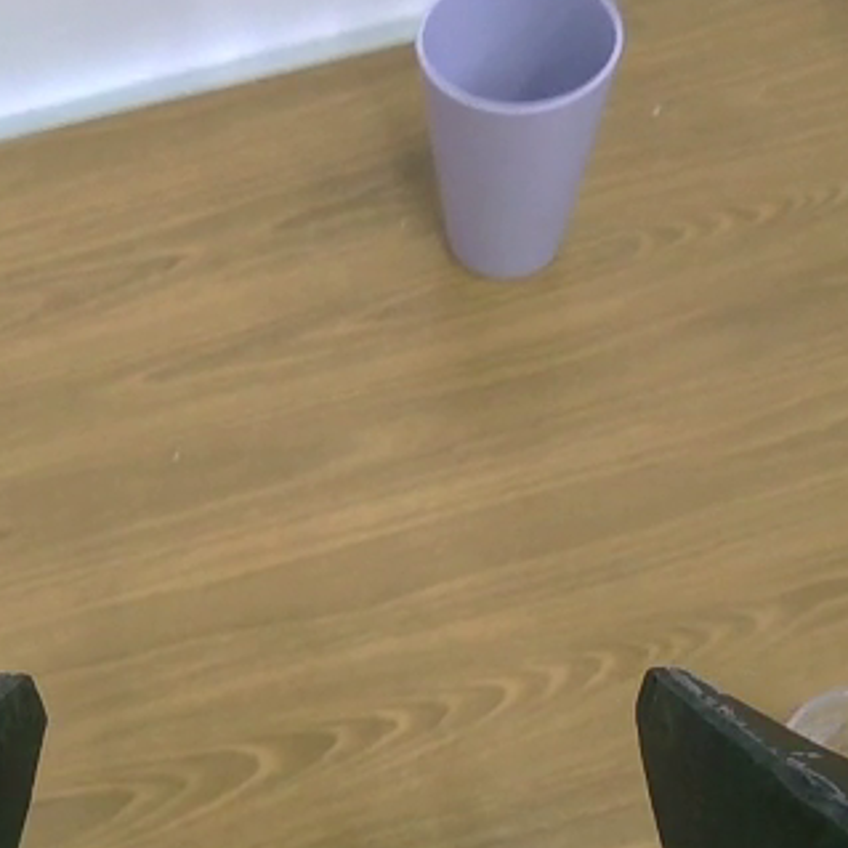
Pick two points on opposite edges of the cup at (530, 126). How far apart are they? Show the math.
Real size ≈ 7.6 cm
Edge pixels: (425, 93), (590, 145)
Size in pixels = √((590 − 425)² + (145 − 93)²) = 173 px
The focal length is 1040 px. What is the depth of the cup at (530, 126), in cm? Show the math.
Depth = focal length × real size / size in pixels = 1040 × 7.6 / 173 = 45.7 cm
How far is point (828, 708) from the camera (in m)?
0.440
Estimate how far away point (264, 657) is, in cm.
47.5
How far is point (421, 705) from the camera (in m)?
0.459
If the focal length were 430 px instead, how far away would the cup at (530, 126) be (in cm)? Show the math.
Depth = focal length × real size / size in pixels = 430 × 7.6 / 173 = 18.9 cm
